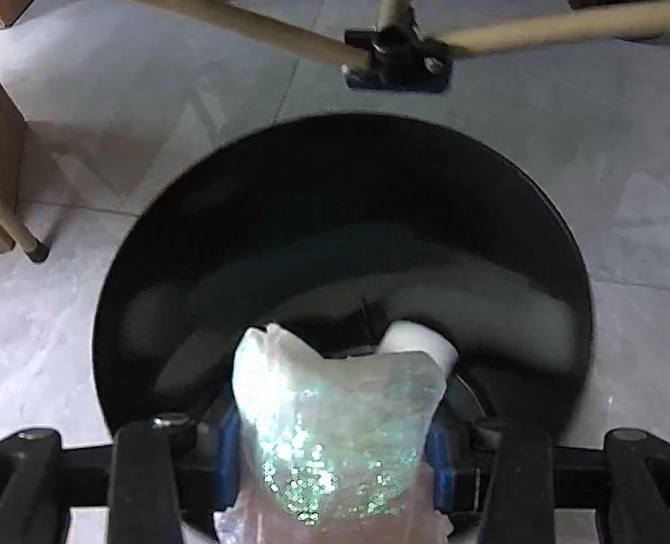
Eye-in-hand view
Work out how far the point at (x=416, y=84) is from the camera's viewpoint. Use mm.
It's 277 mm away.
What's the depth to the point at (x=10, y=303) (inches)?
It's 24.6 in away.
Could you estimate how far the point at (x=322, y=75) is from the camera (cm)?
72.4 cm from the camera.
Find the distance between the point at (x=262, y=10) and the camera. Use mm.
I'd estimate 804 mm.
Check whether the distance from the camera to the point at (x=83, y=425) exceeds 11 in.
yes
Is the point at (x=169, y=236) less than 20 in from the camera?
yes
